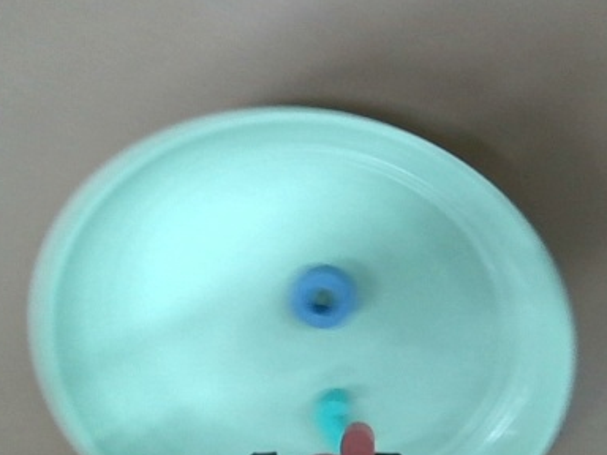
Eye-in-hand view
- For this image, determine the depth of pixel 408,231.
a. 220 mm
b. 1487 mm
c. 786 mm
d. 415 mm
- a. 220 mm
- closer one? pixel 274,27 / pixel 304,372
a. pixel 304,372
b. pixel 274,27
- b. pixel 274,27
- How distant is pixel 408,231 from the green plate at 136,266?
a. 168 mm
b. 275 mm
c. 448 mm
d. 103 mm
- d. 103 mm
